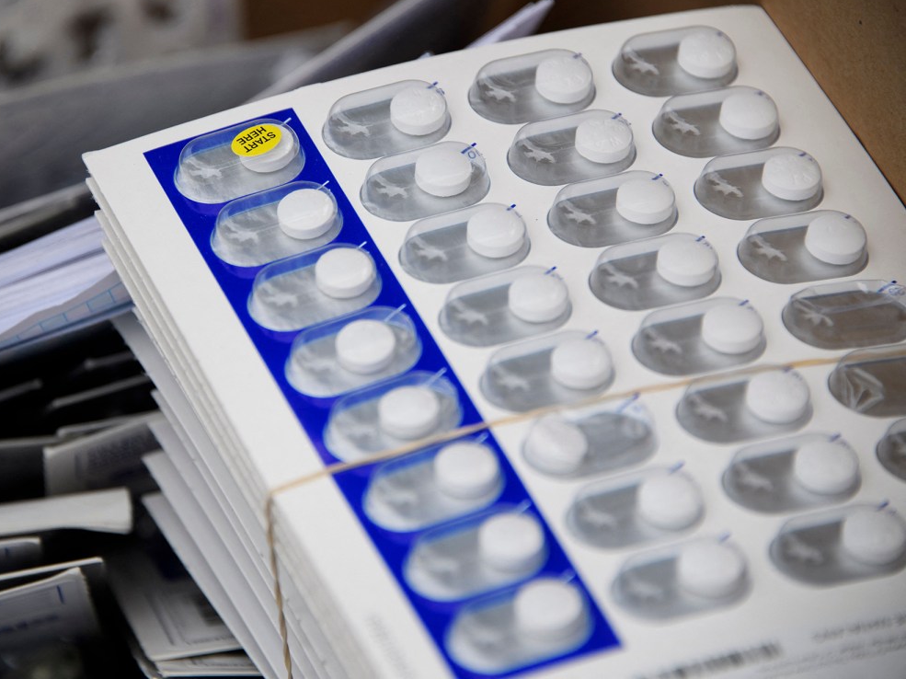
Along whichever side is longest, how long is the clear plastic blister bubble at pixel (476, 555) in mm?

19

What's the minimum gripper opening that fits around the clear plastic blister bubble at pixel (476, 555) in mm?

10

